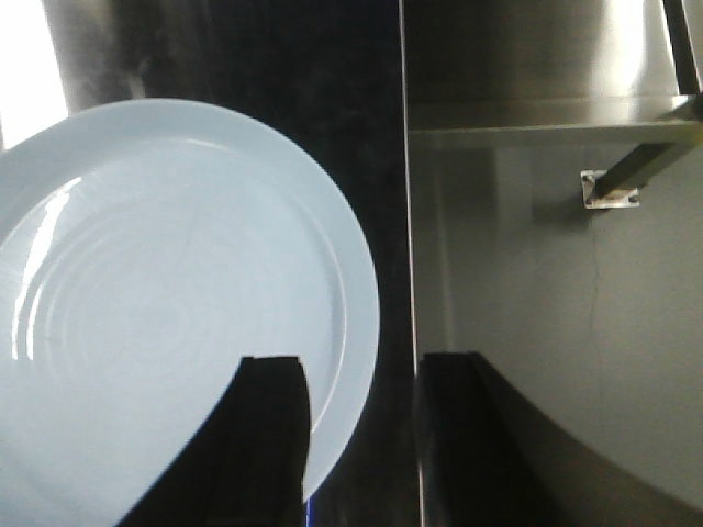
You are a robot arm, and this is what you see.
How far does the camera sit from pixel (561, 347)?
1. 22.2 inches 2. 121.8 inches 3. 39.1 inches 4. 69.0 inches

3

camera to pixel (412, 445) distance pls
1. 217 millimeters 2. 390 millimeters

1

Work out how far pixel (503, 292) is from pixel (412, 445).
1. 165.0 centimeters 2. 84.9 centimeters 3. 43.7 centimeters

2

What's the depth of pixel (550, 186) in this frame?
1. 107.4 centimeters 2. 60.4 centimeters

1

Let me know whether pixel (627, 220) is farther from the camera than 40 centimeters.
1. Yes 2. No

1

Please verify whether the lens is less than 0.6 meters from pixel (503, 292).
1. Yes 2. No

2

